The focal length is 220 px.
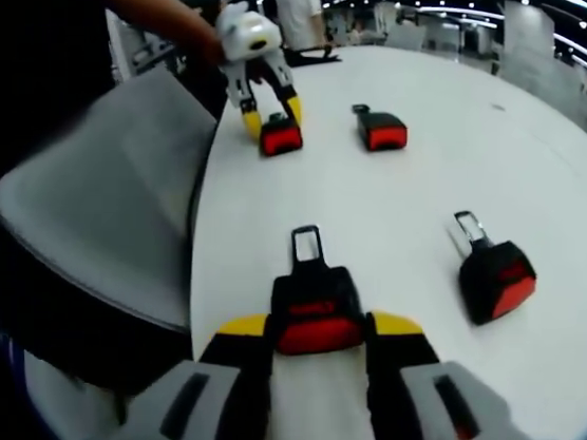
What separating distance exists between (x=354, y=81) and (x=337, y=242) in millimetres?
492

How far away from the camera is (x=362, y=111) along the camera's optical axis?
12.34 inches

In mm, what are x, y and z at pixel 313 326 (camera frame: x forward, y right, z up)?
(104, 9, -54)

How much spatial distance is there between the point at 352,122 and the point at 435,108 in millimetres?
180

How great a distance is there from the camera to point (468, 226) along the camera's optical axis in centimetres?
14.7

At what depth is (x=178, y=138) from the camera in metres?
0.308

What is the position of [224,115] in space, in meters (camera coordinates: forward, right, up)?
(0.454, -0.162, 0.237)

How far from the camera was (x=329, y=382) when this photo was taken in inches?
4.03

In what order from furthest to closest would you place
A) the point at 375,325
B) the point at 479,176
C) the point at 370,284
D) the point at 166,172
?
the point at 166,172 > the point at 479,176 > the point at 370,284 > the point at 375,325

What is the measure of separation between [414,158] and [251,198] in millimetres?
184

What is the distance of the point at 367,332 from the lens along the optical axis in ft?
0.310

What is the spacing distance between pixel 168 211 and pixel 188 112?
0.249 metres

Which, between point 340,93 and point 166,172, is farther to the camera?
point 340,93

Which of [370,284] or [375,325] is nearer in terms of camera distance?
[375,325]

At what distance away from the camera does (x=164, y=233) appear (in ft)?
0.669

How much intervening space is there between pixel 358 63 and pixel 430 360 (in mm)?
907

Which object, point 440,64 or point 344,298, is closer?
point 344,298

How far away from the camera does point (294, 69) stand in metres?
0.738

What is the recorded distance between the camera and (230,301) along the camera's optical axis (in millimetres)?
152

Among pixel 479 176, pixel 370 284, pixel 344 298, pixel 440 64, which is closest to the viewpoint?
pixel 344 298

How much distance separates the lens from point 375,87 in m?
0.419

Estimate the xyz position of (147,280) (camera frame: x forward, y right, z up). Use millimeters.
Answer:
(153, -124, -50)

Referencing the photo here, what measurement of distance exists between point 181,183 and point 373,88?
0.434 m
